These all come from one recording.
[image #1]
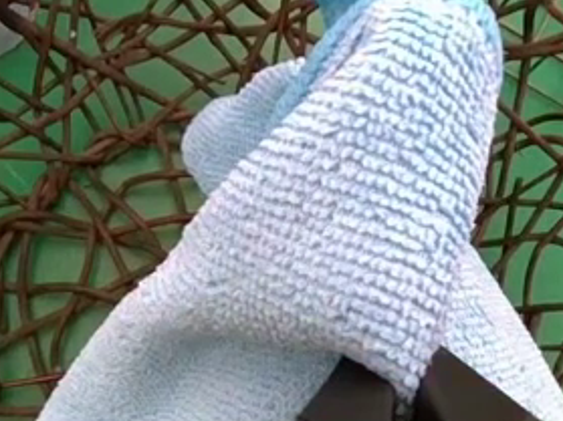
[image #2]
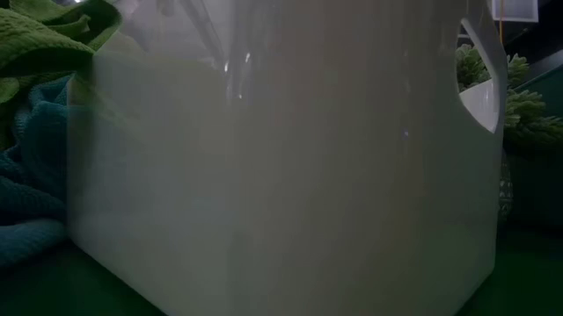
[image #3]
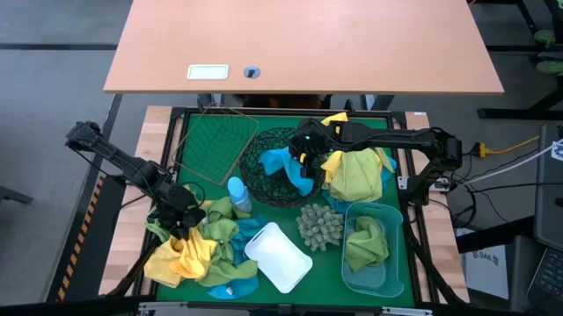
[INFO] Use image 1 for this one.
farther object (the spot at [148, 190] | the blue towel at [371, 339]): the spot at [148, 190]
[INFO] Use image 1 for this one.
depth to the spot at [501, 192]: 0.269 m
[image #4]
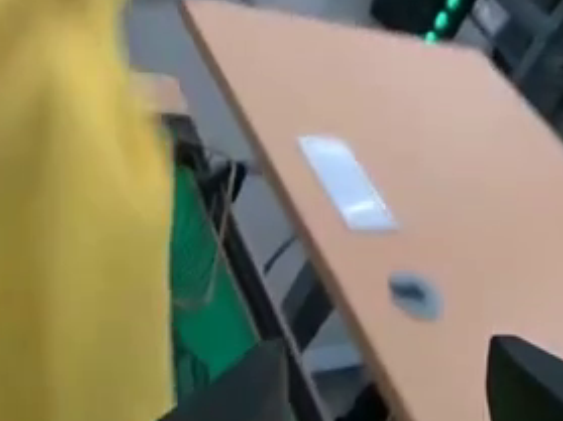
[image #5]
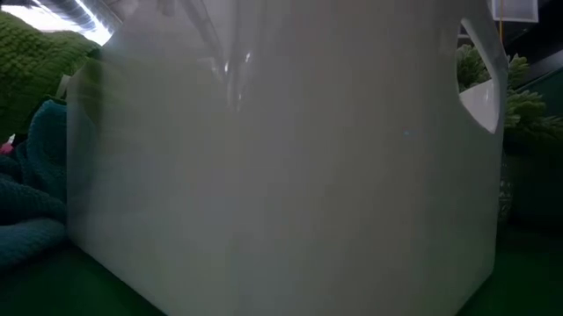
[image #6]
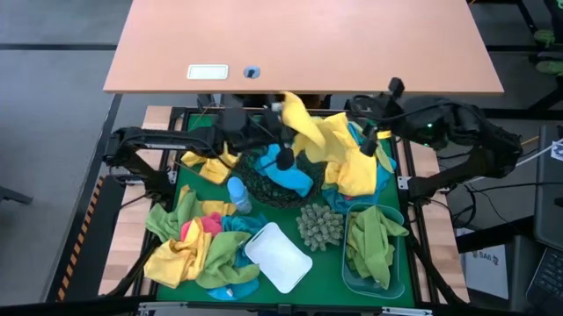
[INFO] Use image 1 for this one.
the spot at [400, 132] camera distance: 0.092 m
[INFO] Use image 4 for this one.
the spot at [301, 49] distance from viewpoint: 1.199 m
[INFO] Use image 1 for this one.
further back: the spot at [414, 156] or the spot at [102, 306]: the spot at [102, 306]
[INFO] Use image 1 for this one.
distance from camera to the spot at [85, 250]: 0.262 m
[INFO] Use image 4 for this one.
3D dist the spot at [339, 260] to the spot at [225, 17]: 0.562 m
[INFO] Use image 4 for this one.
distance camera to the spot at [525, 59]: 3.449 m
